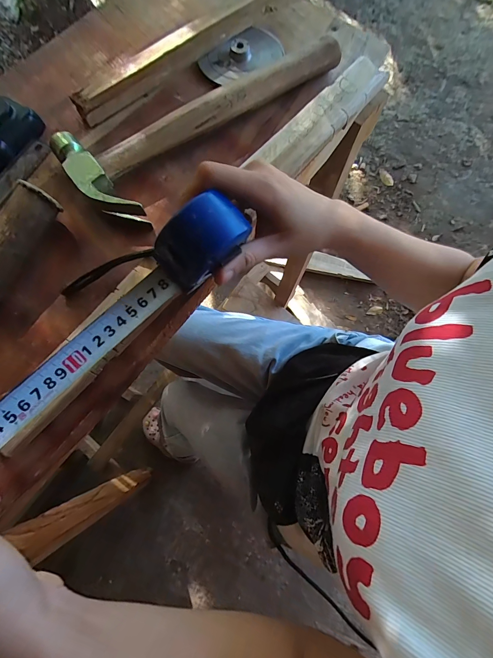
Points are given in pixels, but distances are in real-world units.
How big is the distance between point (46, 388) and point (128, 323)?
2.64 inches

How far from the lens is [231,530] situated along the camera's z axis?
1.030 meters

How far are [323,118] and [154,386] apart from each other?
0.835 meters

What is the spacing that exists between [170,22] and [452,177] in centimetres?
132.1

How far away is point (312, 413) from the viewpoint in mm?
384

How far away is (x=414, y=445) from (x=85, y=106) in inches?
15.73

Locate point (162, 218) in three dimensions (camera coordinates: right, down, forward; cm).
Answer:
(-8.1, -10.5, 30.1)

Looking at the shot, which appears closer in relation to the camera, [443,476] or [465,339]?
[443,476]

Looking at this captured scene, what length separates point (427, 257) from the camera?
31.1 cm

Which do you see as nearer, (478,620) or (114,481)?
(478,620)

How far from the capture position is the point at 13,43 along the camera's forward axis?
1.614 metres

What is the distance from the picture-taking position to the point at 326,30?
15.01 inches

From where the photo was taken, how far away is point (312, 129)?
1.012ft

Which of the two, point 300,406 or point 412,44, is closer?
point 300,406

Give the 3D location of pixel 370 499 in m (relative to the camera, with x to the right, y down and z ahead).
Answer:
(0.071, 0.098, 0.180)

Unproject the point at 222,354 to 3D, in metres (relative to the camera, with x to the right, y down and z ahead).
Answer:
(-0.039, 0.042, 0.514)

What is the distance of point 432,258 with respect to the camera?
31.2cm

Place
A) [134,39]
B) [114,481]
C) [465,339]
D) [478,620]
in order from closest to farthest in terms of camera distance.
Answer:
[478,620]
[465,339]
[134,39]
[114,481]

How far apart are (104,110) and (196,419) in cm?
48.0

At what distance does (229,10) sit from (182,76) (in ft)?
0.267

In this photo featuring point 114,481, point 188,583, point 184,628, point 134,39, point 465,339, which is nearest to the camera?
point 465,339

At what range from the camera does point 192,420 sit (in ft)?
1.954

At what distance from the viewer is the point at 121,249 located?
0.962 feet
